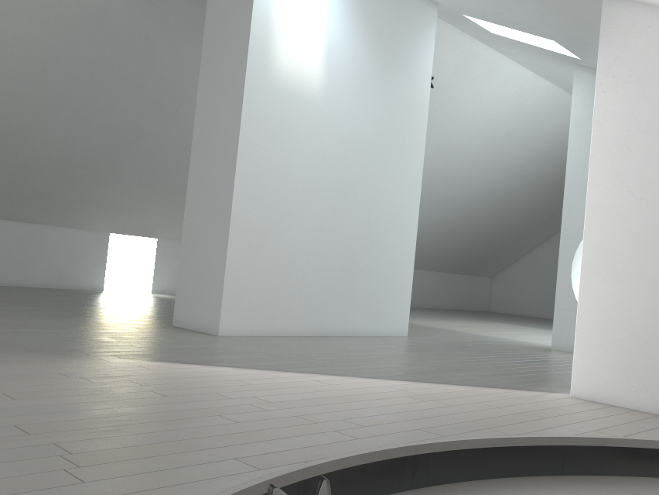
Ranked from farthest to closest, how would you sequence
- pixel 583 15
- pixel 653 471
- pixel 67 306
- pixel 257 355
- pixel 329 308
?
pixel 67 306 > pixel 329 308 > pixel 583 15 > pixel 257 355 > pixel 653 471

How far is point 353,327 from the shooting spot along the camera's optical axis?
7096mm

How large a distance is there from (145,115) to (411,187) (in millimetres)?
3557

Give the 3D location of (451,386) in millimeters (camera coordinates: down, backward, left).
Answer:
(865, -4274, -756)

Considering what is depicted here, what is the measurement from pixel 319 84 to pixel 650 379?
3.97 meters

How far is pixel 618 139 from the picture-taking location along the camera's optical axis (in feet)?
14.1

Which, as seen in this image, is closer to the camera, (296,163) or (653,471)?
(653,471)

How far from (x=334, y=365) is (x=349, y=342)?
1670 millimetres

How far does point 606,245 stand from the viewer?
4.31 metres

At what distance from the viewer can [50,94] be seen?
7.86m

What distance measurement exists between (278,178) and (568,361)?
3.31 meters

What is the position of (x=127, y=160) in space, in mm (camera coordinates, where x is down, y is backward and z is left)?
(-1181, -9310, 2758)

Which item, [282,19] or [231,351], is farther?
[282,19]

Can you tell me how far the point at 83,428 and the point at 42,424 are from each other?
0.15m

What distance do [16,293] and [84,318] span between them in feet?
8.63

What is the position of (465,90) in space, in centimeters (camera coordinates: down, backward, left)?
(-246, -1076, -213)

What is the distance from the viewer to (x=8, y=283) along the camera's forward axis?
375 inches

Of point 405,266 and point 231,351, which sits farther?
point 405,266

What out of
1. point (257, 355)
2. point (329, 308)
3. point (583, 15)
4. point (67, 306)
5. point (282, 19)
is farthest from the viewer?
point (67, 306)

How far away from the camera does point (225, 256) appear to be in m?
5.88

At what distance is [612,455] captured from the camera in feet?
10.5

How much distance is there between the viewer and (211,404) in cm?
303

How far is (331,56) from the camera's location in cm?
668
